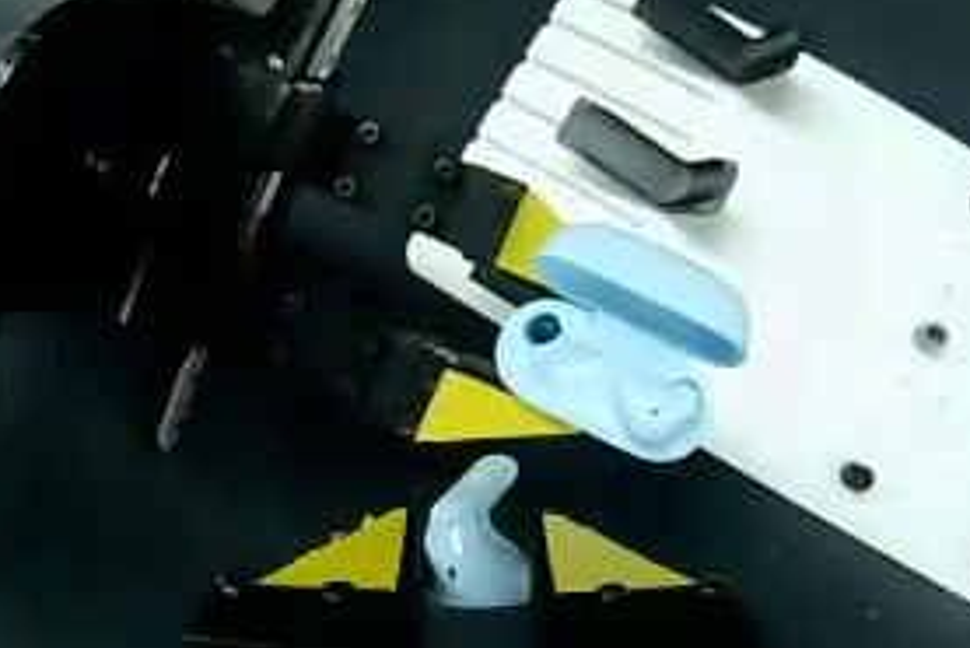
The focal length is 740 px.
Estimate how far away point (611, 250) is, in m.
0.146
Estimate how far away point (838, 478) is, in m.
0.247
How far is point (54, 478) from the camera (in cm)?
34.0
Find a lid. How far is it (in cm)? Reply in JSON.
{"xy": [597, 267], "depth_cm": 14.5}
